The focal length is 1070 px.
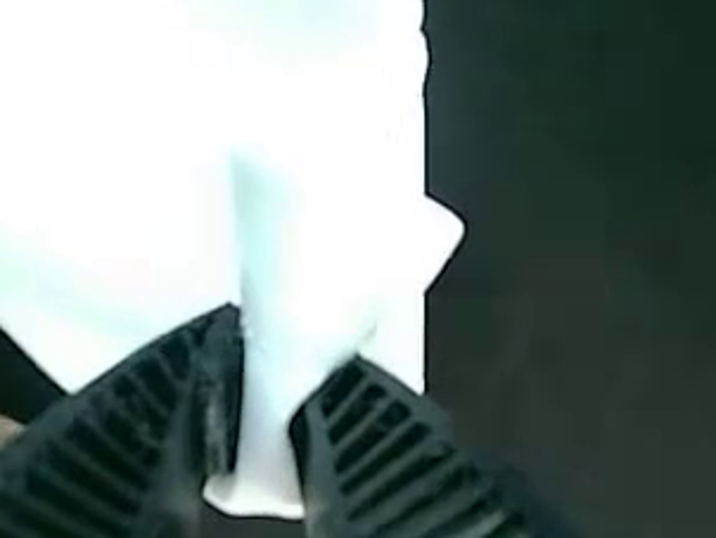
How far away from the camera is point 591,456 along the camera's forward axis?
0.26 metres

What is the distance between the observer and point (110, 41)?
0.560 ft

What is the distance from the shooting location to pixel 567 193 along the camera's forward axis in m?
0.24

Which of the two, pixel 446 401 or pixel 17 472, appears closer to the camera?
pixel 17 472

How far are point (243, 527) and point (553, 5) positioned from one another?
136 millimetres

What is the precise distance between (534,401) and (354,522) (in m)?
0.16

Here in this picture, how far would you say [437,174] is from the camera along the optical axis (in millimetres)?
234

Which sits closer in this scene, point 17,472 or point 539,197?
point 17,472

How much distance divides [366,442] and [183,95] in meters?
0.08

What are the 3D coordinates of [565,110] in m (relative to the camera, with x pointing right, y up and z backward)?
(0.046, 0.035, -0.235)

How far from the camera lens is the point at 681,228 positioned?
250mm

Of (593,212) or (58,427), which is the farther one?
(593,212)

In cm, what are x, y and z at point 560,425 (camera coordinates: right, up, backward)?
(4.8, -3.7, -25.9)

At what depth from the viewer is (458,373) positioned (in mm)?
250

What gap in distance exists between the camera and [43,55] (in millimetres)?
170

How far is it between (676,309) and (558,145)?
5.1 cm

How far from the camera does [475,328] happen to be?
24.7 cm

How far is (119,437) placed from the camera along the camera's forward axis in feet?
0.36

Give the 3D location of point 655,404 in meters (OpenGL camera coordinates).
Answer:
(0.071, -0.032, -0.262)

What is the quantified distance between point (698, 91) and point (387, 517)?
171mm
